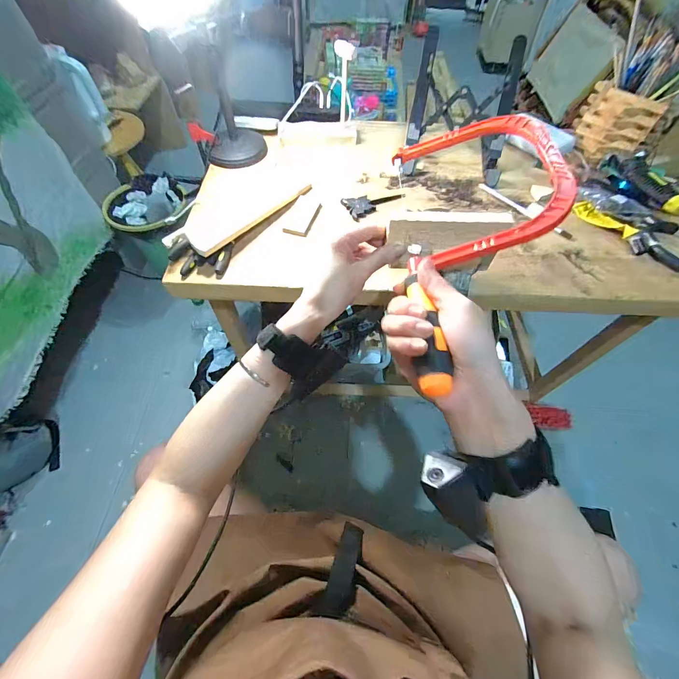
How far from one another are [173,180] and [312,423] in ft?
3.029

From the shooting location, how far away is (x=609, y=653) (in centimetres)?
22.4

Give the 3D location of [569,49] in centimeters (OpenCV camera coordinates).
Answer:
(97.9, -123.6, 139.2)

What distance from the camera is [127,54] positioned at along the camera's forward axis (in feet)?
4.041

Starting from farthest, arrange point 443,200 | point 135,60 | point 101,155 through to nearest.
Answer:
point 135,60
point 101,155
point 443,200

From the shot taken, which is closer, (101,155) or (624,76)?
(624,76)

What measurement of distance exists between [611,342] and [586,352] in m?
0.056

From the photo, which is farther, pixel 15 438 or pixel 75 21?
pixel 75 21

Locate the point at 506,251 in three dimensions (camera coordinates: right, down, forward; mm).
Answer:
(245, -129, 478)

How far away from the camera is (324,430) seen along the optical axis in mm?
946

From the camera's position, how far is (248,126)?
57.1 cm

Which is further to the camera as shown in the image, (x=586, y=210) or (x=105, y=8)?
(x=105, y=8)

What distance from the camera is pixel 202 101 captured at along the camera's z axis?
0.517 metres

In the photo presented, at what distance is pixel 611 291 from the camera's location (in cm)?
43.1

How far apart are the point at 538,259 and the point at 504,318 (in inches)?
22.31

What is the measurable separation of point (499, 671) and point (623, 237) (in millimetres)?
591

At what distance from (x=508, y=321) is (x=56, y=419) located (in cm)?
129.9

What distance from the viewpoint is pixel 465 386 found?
0.773ft

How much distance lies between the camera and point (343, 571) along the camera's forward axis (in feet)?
1.515

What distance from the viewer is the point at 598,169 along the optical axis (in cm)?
55.6

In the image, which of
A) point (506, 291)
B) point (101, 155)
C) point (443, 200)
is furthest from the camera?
point (101, 155)

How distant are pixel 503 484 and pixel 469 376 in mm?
86

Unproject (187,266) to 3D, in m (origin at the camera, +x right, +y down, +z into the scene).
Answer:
(-0.202, -0.097, 0.434)
